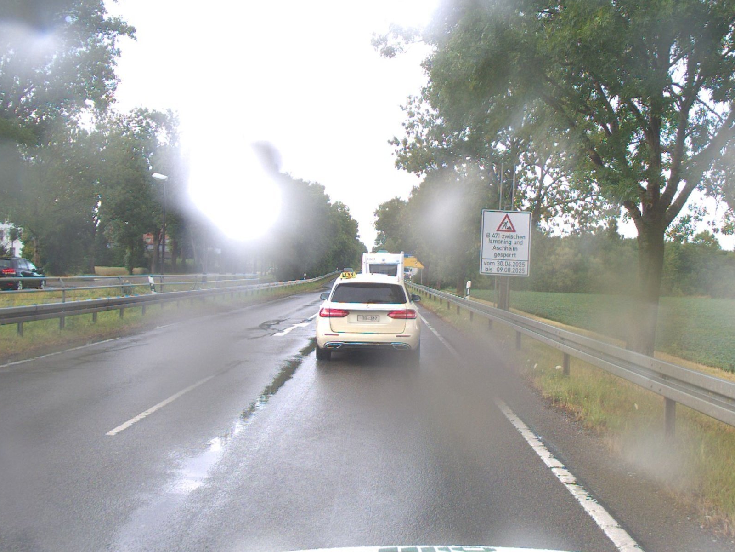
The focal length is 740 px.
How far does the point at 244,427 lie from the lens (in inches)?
288

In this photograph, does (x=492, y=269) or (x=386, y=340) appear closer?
(x=386, y=340)

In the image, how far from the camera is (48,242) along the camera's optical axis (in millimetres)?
60542

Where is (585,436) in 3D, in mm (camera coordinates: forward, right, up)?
(7165, 2126, -1489)

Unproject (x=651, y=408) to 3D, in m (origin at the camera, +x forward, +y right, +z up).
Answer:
(8.50, 3.30, -1.46)

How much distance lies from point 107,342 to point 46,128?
33911 millimetres

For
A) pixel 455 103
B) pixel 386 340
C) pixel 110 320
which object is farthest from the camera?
pixel 110 320

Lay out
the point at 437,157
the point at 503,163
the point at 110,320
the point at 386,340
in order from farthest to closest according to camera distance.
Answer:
1. the point at 437,157
2. the point at 503,163
3. the point at 110,320
4. the point at 386,340

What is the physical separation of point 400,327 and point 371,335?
1.65 feet

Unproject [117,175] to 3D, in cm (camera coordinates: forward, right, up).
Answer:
(5639, -1869, 716)

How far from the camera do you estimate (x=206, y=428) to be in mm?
7275

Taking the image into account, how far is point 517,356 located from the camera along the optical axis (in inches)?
510

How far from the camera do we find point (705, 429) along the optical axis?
23.4 feet

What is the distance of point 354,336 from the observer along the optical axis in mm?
12100

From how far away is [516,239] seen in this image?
97.4ft

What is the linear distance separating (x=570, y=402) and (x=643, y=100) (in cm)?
593

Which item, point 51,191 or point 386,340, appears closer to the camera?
point 386,340

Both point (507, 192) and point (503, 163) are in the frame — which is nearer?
point (503, 163)

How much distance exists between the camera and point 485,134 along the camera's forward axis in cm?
3413

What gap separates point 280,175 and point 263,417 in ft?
231

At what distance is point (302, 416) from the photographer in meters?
8.00

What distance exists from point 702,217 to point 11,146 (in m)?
35.4

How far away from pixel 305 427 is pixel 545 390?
3.63 m
